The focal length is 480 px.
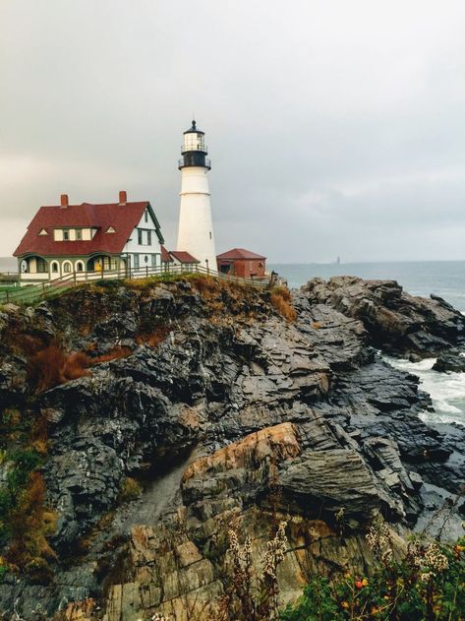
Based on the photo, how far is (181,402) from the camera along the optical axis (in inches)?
1030

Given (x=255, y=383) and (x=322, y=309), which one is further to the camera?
(x=322, y=309)

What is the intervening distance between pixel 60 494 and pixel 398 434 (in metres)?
18.2

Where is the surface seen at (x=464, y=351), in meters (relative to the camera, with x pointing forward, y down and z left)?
(48.38, 4.18, -23.49)

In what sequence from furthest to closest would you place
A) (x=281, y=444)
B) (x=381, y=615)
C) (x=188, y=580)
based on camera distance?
1. (x=281, y=444)
2. (x=188, y=580)
3. (x=381, y=615)

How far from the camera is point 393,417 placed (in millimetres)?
29094

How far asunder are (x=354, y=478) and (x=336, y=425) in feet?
25.2

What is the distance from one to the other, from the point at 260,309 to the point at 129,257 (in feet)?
35.7

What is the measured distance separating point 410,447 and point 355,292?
29.4 m

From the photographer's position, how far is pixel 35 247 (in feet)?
121

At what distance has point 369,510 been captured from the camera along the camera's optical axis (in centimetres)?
1473

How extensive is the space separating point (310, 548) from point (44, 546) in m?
9.54

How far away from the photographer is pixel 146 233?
129 ft

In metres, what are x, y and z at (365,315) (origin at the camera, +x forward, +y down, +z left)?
(49.53, 0.51, -13.76)

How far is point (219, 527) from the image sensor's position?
15391 mm

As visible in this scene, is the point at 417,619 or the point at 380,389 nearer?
the point at 417,619

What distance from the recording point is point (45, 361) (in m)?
23.3

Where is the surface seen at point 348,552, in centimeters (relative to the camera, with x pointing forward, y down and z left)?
(1384, 700, -336)

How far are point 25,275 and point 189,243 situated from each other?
14669 millimetres

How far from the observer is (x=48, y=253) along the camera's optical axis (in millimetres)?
36188

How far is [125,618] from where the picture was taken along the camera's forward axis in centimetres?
1266

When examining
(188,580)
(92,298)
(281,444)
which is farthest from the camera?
(92,298)

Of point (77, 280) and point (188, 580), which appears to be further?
point (77, 280)
